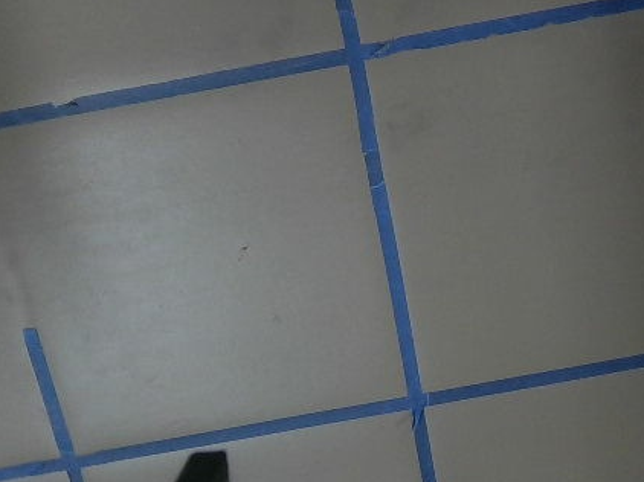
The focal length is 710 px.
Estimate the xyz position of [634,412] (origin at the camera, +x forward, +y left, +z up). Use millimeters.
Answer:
(487, -219, -121)

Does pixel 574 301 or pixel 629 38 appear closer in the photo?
pixel 629 38

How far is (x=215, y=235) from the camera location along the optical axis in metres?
0.471

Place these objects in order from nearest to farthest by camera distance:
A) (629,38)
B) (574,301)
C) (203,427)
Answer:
(629,38)
(574,301)
(203,427)

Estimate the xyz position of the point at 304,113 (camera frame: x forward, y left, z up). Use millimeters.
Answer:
(446, 11, 80)

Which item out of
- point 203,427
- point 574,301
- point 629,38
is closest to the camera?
point 629,38

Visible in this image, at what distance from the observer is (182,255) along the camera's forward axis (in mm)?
476

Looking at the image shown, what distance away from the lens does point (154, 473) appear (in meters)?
0.520

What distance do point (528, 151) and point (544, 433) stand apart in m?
0.201

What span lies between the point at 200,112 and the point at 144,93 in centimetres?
3.6

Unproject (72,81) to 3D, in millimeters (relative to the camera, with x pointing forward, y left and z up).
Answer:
(450, 153, 99)

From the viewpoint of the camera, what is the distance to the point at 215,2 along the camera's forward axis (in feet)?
1.418

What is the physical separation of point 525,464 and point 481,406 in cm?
5.6

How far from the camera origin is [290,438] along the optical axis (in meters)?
0.507

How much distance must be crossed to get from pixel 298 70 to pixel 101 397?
0.853 feet

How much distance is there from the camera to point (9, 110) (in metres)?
0.457

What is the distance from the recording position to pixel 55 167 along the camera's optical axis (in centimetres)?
46.5

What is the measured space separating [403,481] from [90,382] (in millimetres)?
227

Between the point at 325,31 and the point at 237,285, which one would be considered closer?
the point at 325,31

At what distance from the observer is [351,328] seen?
48.2 centimetres

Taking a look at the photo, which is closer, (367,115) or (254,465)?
(367,115)

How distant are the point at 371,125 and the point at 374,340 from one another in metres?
0.146

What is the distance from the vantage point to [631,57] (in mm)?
424
